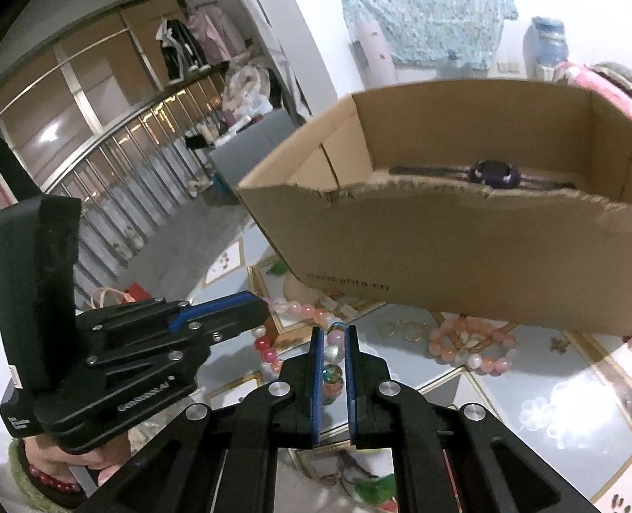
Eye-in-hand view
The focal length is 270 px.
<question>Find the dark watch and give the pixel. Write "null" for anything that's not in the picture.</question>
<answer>(493, 173)</answer>
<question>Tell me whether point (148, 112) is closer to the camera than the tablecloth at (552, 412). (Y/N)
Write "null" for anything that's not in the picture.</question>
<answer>N</answer>
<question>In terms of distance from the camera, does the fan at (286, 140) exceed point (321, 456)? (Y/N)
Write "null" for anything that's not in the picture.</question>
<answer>null</answer>
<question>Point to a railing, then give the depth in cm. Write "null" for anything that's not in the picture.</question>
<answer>(131, 156), 190.6 cm</answer>
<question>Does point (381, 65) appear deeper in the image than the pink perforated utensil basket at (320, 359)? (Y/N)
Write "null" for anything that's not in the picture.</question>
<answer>null</answer>
